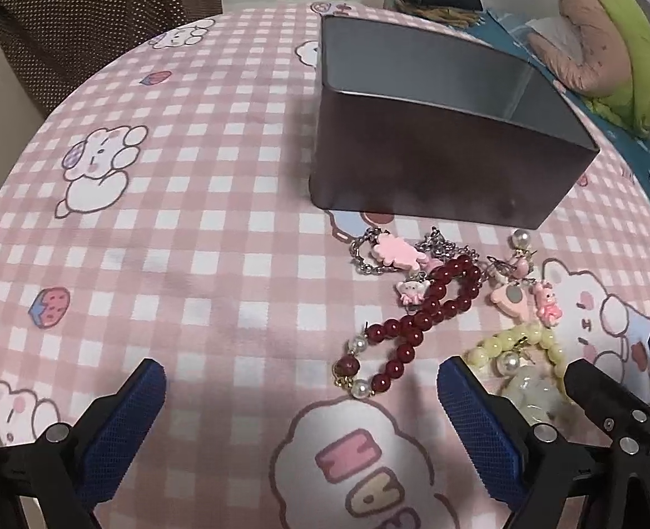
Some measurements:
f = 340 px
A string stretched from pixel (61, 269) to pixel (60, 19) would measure 79.6 centimetres.
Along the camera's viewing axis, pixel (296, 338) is 13.8 centimetres out.
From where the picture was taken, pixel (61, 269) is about 13.9 centimetres away.
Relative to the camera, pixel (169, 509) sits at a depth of 9.5 centimetres.
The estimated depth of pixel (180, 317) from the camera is 13.6 centimetres.
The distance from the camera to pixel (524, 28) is 109.9 centimetres.
